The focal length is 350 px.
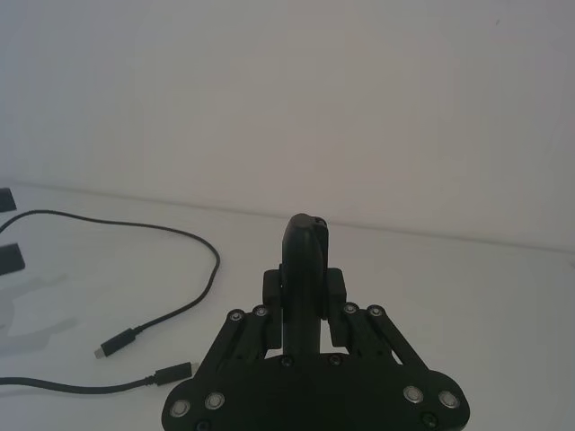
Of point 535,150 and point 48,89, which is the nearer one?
point 535,150

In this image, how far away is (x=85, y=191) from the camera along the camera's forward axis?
0.69 meters

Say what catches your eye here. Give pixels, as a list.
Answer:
- cable (216, 260)

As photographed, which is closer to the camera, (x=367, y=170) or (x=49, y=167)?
(x=367, y=170)

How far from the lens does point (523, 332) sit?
0.32m

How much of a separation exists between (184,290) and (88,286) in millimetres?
108

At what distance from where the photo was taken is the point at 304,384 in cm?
10.5

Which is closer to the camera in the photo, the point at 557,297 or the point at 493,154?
the point at 557,297

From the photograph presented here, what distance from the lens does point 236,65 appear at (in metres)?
0.52

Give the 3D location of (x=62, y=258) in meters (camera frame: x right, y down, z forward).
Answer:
(-0.280, 0.053, 0.431)

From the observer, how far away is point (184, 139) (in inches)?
23.66

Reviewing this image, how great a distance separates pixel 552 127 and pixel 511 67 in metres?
0.10

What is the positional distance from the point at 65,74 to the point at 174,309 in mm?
494

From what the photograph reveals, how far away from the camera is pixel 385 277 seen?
0.39 metres

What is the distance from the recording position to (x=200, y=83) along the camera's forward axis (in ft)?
1.79

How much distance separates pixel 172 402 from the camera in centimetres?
10.0

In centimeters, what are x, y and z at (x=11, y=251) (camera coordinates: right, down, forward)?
(-18.6, 2.4, 23.4)

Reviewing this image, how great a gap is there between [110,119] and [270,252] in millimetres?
401
